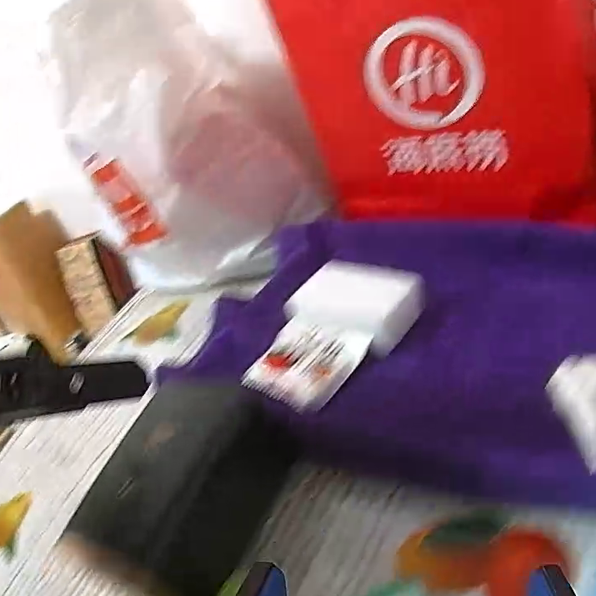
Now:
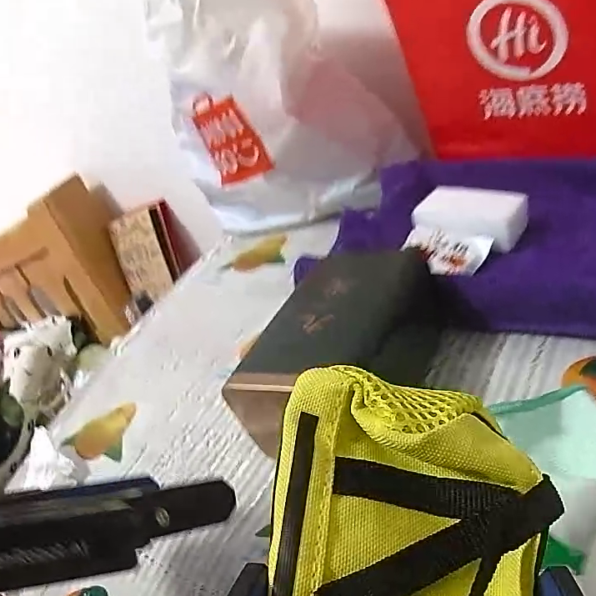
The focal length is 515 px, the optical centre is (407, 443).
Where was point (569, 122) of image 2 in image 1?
[487, 177]
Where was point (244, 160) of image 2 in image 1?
[139, 224]
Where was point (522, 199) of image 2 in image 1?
[412, 286]
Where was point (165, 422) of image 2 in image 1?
[49, 524]
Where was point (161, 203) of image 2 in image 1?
[99, 237]
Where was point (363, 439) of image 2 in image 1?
out of view
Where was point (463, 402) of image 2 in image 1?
out of view
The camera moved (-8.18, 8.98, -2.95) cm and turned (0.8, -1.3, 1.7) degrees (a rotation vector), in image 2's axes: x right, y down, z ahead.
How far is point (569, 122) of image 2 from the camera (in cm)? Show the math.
In image 1: (487, 177)
Lens distortion: too large to triangulate
Depth by eye ~ 37.1 cm
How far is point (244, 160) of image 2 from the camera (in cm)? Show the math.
In image 1: (139, 224)
Lens distortion: too large to triangulate
Depth by eye ~ 42.7 cm
